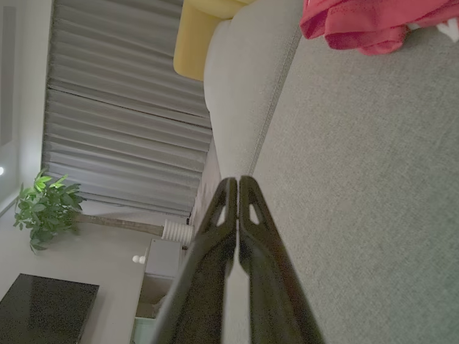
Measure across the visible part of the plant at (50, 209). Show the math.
Actual span ~ 62.0 cm
Edges: (33, 185), (66, 232)
Span in pixels = sqrt((66 - 33)**2 + (232 - 185)**2) = 57 px
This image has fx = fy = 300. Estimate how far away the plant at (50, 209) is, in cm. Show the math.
Depth = focal length * actual span / span in pixels = 300 * 62.0 / 57 = 326.3 cm
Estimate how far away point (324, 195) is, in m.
0.230
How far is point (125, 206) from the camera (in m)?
4.155
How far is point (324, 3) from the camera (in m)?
0.196
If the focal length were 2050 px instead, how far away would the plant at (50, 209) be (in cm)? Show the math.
Depth = focal length * actual span / span in pixels = 2050 * 62.0 / 57 = 2229.8 cm
